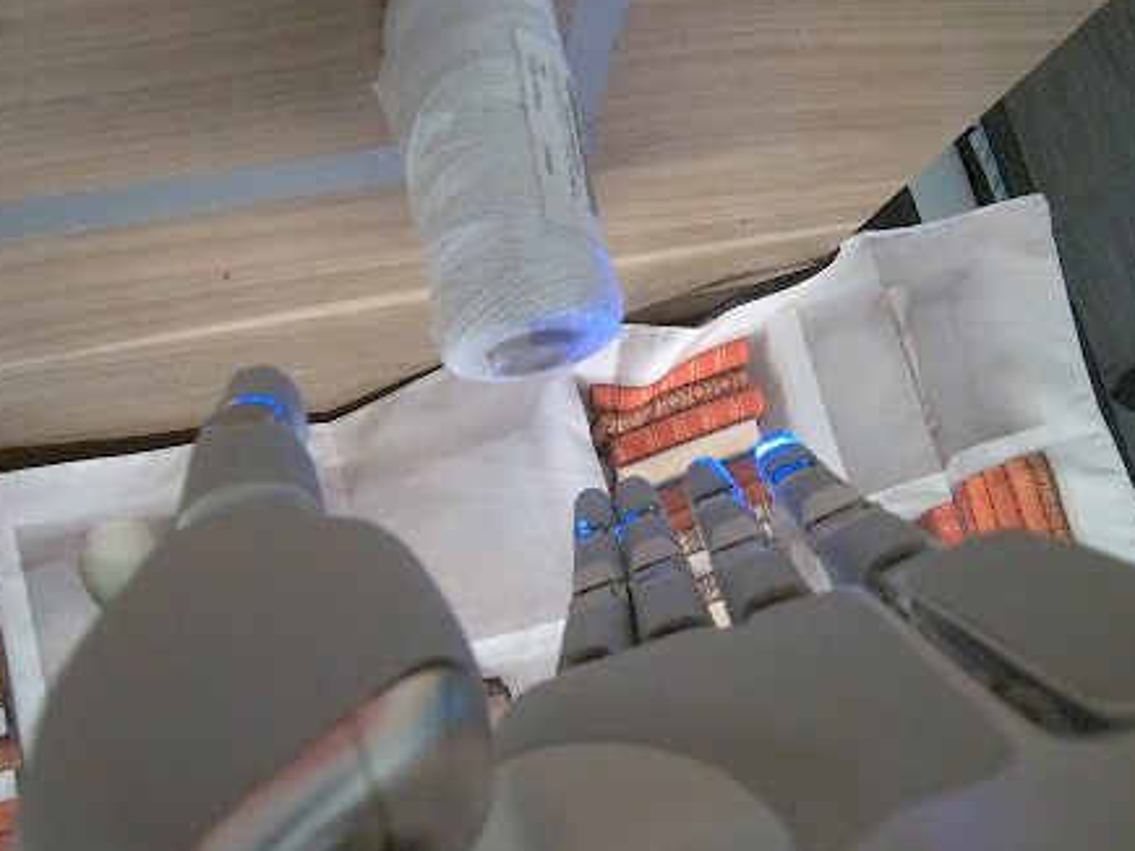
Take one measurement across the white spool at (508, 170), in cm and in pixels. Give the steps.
Real size ~ 4.4 cm
Opposite edges: (412, 193), (582, 154)
Size in pixels = sqrt((582 - 412)**2 + (193 - 154)**2) = 174 px
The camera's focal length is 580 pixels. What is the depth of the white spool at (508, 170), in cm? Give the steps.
Depth = focal length * real size / size in pixels = 580 * 4.4 / 174 = 14.7 cm
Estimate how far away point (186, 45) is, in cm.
16.1
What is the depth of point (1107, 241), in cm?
126.1
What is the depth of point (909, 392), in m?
0.44
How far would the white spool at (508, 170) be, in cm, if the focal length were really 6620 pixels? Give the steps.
Depth = focal length * real size / size in pixels = 6620 * 4.4 / 174 = 167.4 cm
